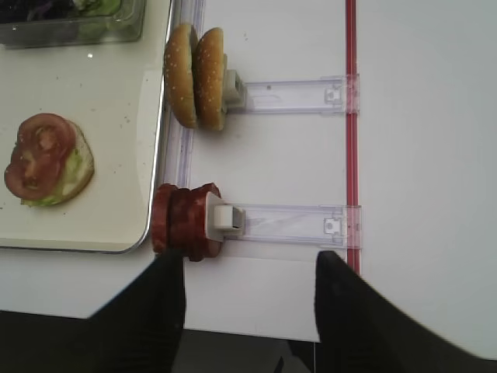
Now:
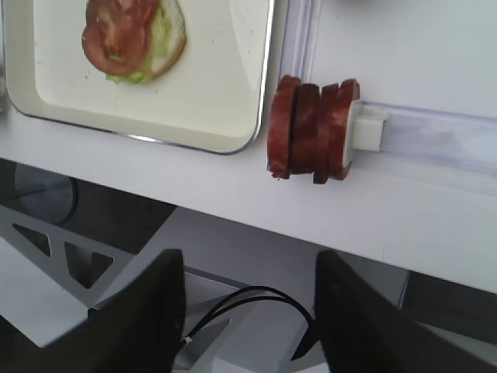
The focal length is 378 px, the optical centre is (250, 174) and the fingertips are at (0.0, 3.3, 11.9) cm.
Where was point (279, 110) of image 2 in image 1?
[159, 202]
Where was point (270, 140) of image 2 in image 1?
[152, 223]
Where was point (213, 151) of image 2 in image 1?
[109, 251]
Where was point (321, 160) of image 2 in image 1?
[190, 235]
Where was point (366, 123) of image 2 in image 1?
[221, 207]
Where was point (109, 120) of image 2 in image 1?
[17, 240]
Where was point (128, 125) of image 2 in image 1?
[36, 242]
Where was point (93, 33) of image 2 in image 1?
[15, 168]
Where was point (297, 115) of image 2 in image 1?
[172, 206]
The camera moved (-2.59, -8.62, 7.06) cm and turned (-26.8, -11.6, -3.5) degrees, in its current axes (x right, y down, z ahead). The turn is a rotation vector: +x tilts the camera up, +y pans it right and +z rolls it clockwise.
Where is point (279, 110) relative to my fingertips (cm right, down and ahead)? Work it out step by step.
Match in image 1: (159, 202)
Lens distortion: small
Corrected for the turn = (159, 202) rotated by (26.8, 11.6, 3.5) degrees = (239, 15)
Shift in y = 15 - 110 = -95 px
Pixels from centre = 15 - 174 = -159 px
Depth = (focal length · move down - pixels from centre · move ahead) / shift = (378 · (-8.62) - (-159) · 7.06) / (-95) = (-3258.36 - (-1122.54)) / (-95) = -2135.82 / (-95) = 22.5 cm
Right of the camera = (x - centre x) · depth / focal length = (279 - 250) · 22.5 / 378 = 1.7 cm
Down from the camera = (y - centre y) · depth / focal length = (110 - 174) · 22.5 / 378 = -3.8 cm
Offset = (right, down, depth) - fingertips = (1.7, -3.8, 22.5) - (0.0, 3.3, 11.9) = (1.7, -7.1, 10.6) cm
Between the fingers? no
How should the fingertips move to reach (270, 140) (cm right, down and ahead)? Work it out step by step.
Match in image 1: (152, 223)
Lens distortion: small
Corrected for the turn = (152, 223) rotated by (26.8, 11.6, 3.5) degrees = (232, 38)
Shift in y = 38 - 140 = -102 px
Pixels from centre = 38 - 174 = -136 px
Depth = (focal length · move down - pixels from centre · move ahead) / shift = (378 · (-8.62) - (-136) · 7.06) / (-102) = (-3258.36 - (-960.16)) / (-102) = -2298.2 / (-102) = 22.5 cm
Right of the camera = (x - centre x) · depth / focal length = (270 - 250) · 22.5 / 378 = 1.2 cm
Down from the camera = (y - centre y) · depth / focal length = (140 - 174) · 22.5 / 378 = -2.0 cm
Offset = (right, down, depth) - fingertips = (1.2, -2.0, 22.5) - (0.0, 3.3, 11.9) = (1.2, -5.3, 10.6) cm
Between the fingers? no
